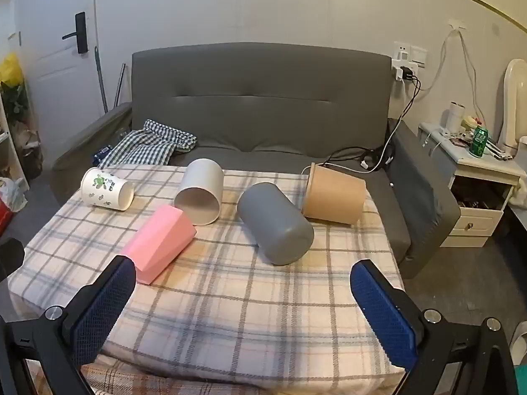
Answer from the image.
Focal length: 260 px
> Report the longest visible dimension of the dark grey cup at (275, 223). Give it in centimeters. Format: JSON
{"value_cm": 11.7}
> Nearer to camera: the tan paper cup at (333, 195), or the checked cloth at (226, 316)? Format: JSON
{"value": "checked cloth"}
> How wide should I open the fingers to get around the dark grey cup at (275, 223)? Give it in centimeters. Format: JSON
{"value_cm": 6.5}
> From the camera, how far is the dark grey cup at (275, 223)? Give it in centimeters. Format: JSON
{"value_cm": 30.5}
